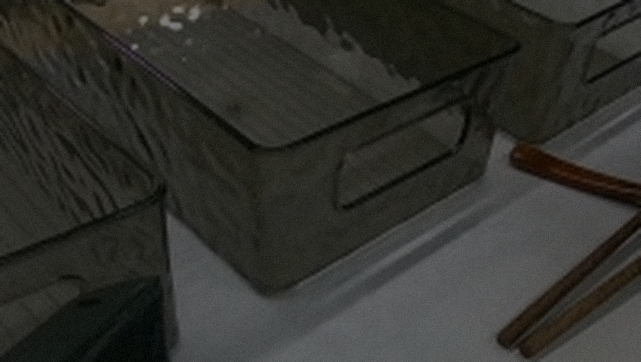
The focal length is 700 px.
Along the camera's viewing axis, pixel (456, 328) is 28.8 cm out.
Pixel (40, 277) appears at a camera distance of 21.2 cm.
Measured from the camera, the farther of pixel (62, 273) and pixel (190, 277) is pixel (190, 277).
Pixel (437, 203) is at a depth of 35.2 cm.
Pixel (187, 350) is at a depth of 27.5 cm.
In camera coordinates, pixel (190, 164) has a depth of 30.1 cm.
